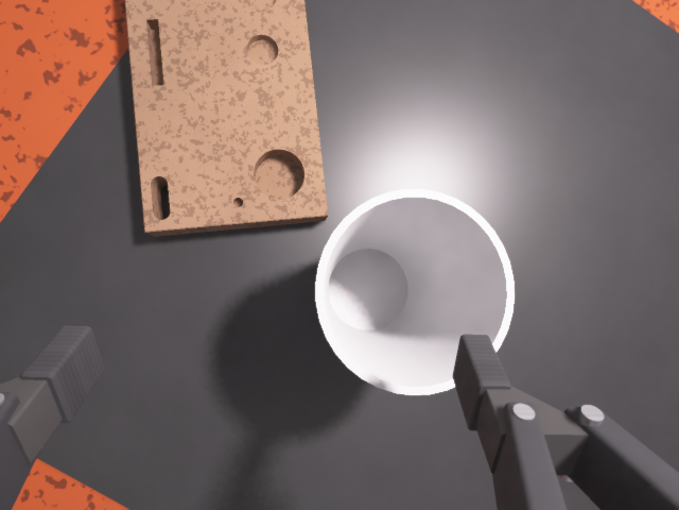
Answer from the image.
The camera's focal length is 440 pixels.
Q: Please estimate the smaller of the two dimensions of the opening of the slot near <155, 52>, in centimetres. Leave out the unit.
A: 0.6
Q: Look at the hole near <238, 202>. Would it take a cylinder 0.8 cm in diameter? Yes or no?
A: no
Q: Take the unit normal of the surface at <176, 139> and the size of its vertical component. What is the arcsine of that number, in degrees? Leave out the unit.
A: 90
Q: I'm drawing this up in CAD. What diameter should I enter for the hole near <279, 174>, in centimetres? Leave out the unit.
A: 2.7
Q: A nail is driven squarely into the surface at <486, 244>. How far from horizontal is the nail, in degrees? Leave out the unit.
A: 7
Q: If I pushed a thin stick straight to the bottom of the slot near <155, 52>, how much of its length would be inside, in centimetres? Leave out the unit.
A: 0.9
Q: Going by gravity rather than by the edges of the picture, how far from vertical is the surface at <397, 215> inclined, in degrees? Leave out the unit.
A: 7
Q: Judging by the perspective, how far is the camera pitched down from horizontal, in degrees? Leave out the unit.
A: 81
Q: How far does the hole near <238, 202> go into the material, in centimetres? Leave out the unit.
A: 0.6
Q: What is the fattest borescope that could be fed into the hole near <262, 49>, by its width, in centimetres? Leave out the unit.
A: 1.7
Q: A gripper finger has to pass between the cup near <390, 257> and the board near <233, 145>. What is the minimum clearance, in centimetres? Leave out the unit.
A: 1.8
